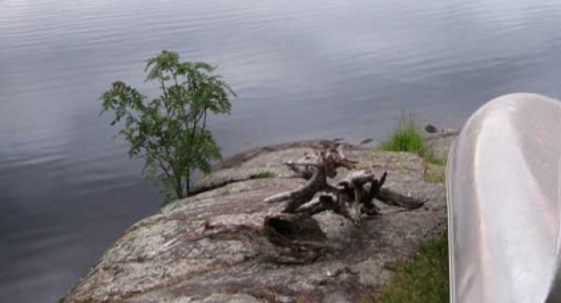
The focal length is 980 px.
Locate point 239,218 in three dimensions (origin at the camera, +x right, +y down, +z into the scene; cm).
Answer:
(-31, 52, 756)

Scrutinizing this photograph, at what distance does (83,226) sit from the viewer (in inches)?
436

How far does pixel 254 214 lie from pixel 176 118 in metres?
3.70

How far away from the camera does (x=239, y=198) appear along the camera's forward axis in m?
9.10

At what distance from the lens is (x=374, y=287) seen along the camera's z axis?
6.81 meters

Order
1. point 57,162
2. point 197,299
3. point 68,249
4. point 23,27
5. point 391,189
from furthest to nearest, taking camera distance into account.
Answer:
1. point 23,27
2. point 57,162
3. point 68,249
4. point 391,189
5. point 197,299

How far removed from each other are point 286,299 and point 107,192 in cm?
585

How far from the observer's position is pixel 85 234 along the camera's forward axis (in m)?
10.9

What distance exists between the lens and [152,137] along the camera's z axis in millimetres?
11681

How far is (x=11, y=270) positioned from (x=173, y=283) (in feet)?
11.5

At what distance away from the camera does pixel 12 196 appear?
11705mm

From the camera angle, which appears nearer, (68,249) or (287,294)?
(287,294)

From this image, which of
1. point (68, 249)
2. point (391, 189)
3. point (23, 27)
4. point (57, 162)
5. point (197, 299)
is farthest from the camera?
point (23, 27)

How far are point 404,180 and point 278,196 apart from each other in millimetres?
2131

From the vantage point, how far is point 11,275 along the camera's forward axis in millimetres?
9862

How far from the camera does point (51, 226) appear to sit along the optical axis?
36.1 feet

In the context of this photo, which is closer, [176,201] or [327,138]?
[176,201]

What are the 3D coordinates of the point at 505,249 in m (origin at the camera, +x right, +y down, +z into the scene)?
(1.41, 0.61, 6.35)

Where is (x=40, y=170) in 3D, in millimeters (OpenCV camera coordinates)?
(-3101, 252, 12466)

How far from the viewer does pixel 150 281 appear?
725 cm

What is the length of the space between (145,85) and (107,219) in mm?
4674

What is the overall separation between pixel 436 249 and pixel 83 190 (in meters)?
5.84

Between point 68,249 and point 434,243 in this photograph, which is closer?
point 434,243
